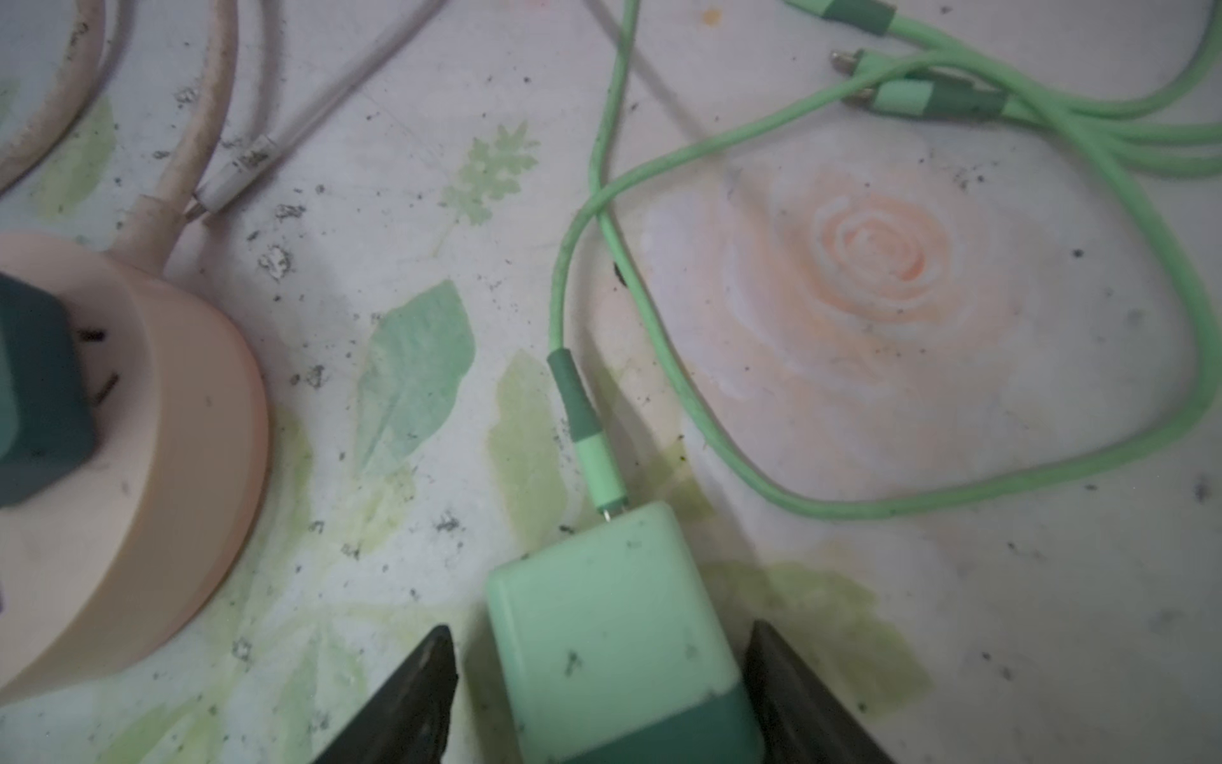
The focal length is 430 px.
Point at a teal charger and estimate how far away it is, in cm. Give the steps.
Location: (625, 688)
Endpoints: (509, 698), (721, 628)
Span in the image = √((721 − 509)² + (698 − 628)²) = 223 px
True span ≈ 4.0 cm
Distance from the camera = focal length × true span ÷ span in the image = 430 × 4.0 ÷ 223 = 7.7 cm
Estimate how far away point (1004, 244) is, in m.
0.113
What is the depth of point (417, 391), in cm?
11.7
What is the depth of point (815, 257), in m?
0.116
